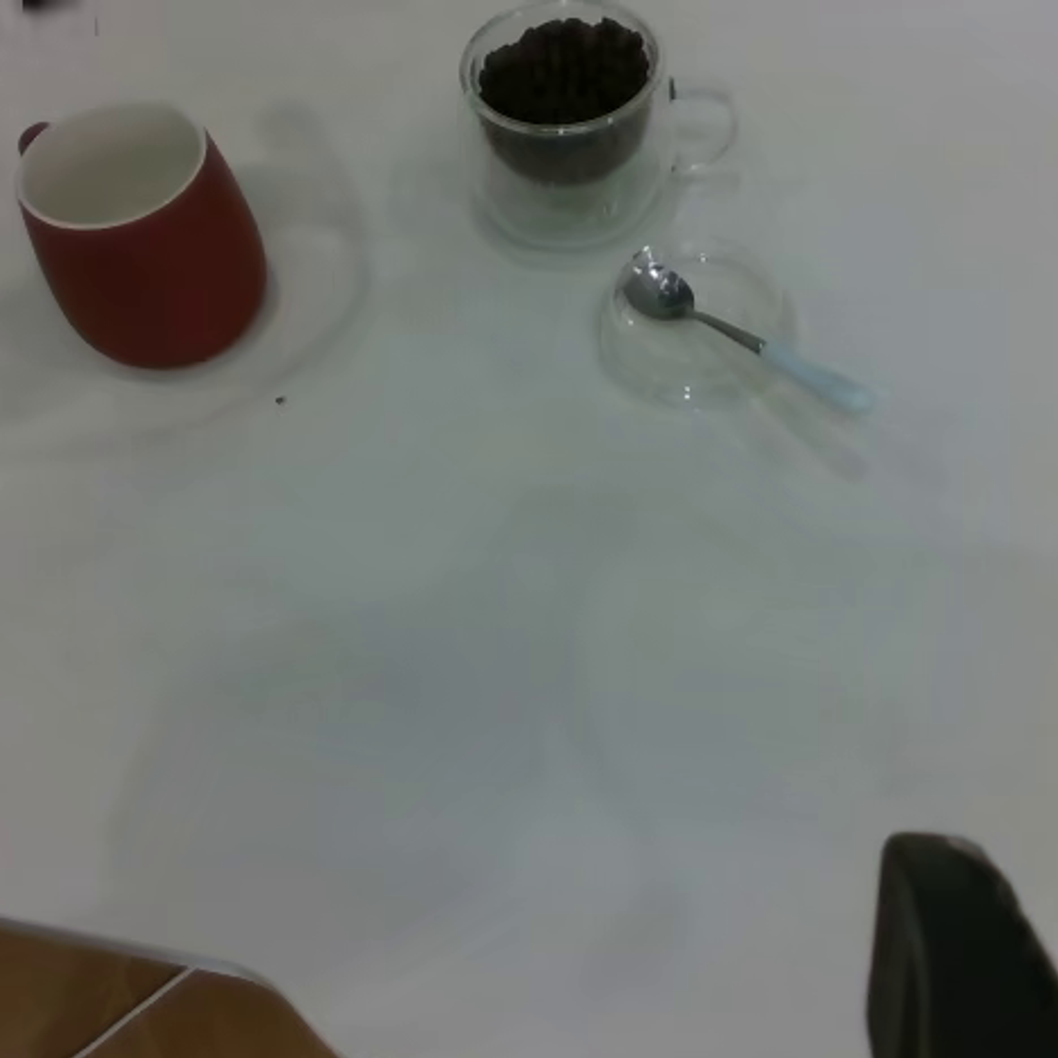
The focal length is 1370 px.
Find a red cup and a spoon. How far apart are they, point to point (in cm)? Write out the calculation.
Red cup: pixel (134, 209), depth ≈ 57.2 cm
Spoon: pixel (656, 292), depth ≈ 59.5 cm
Gap in the image plane ≈ 22.0 cm
Depth gap = 59.5 - 57.2 = 2.3 cm
Distance = √(gap in the image plane² + depth gap²) = √(22.0² + 2.3²) = 22.1 cm
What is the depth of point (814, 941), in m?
0.45
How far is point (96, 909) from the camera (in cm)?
48.0
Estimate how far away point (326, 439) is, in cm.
57.9
